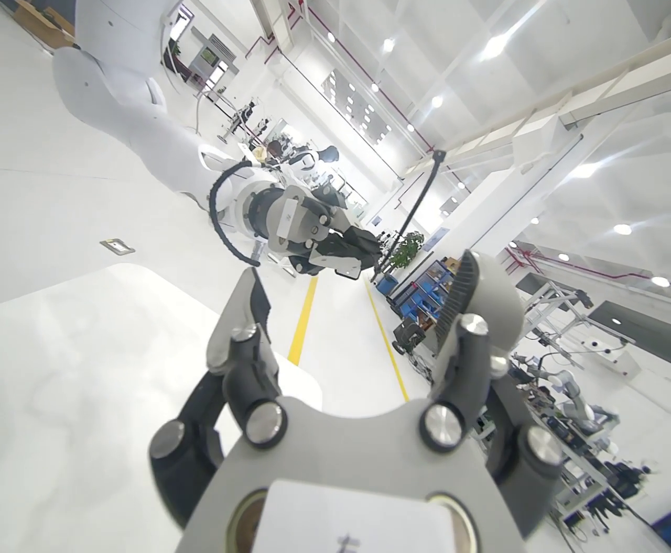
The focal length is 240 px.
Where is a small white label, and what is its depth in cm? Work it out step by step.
Position in the image: (290, 204)
Opposite edges: (282, 238), (292, 199)
Apparent span = √((292 − 282)² + (238 − 199)²) = 40 px
Physical span ≈ 3.9 cm
Distance from the camera = focal length × physical span ÷ apparent span = 240 × 3.9 ÷ 40 = 23.4 cm
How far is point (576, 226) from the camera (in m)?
8.27
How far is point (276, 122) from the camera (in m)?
9.56
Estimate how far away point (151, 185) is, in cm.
222.0
